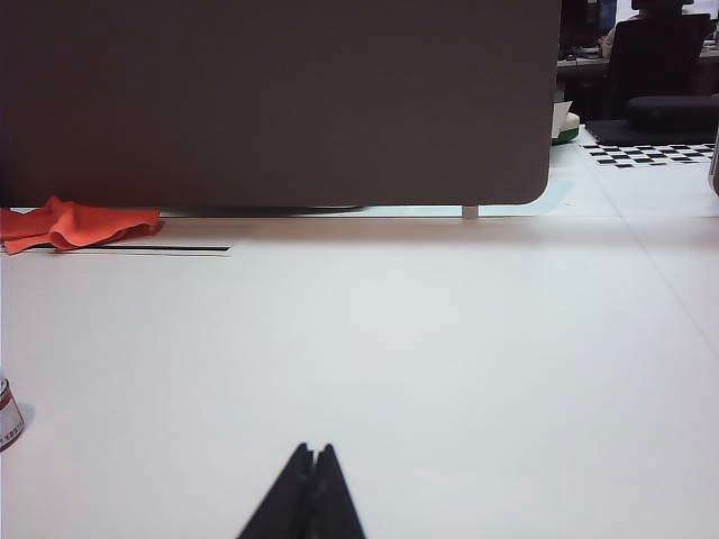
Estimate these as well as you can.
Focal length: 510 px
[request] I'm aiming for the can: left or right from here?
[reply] left
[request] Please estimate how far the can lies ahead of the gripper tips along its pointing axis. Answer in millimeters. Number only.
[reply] 188
